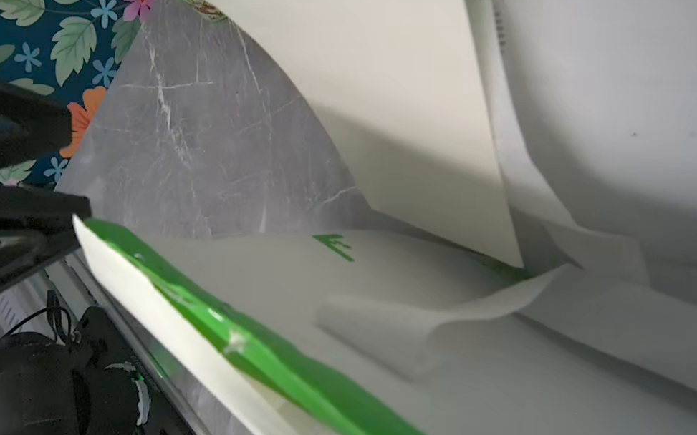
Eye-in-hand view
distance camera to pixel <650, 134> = 0.127 m
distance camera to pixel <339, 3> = 0.115 m
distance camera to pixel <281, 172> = 0.397 m
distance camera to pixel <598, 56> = 0.114 m
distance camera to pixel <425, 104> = 0.133 m
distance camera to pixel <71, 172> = 0.509 m
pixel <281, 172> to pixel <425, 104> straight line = 0.275 m
